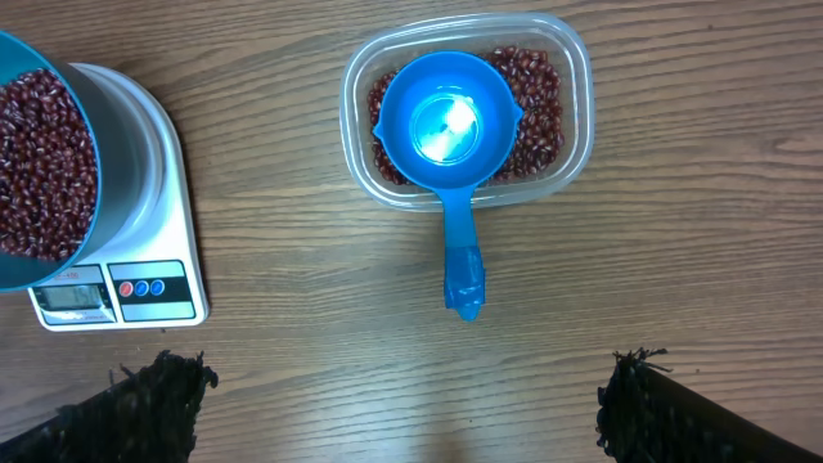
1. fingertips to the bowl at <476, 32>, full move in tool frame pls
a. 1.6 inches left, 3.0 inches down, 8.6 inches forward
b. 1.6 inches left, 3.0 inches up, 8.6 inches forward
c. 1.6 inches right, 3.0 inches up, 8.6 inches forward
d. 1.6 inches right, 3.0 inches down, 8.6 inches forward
c
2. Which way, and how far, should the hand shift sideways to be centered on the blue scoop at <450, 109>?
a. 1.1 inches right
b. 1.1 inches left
a
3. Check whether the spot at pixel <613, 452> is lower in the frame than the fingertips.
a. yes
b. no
a
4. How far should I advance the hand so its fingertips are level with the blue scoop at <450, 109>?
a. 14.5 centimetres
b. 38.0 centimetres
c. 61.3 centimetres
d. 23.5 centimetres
d
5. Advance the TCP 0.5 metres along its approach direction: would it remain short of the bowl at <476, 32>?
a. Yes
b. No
b
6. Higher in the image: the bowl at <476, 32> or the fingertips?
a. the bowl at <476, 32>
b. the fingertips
a
